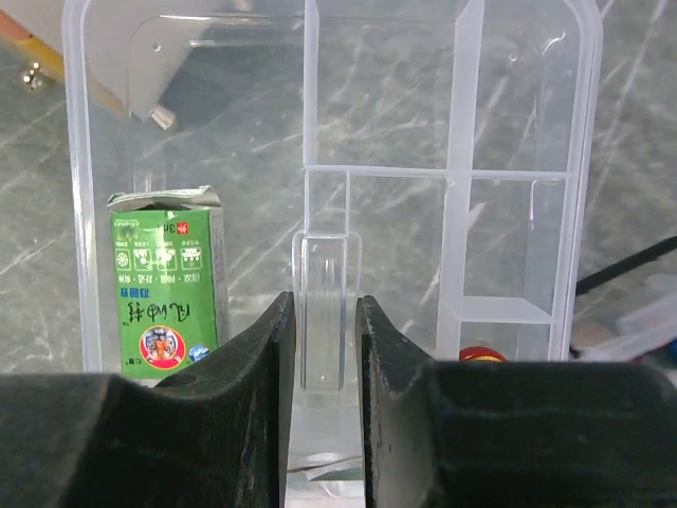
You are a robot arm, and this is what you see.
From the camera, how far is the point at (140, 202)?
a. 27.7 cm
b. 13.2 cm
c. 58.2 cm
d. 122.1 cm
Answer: b
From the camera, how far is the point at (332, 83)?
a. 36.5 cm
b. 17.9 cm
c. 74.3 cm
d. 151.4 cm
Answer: a
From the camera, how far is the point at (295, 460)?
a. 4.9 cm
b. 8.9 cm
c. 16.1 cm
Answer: c
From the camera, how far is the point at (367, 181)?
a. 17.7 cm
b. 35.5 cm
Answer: b
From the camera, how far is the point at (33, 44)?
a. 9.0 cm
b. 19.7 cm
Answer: b
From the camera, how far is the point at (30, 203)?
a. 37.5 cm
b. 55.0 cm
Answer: a
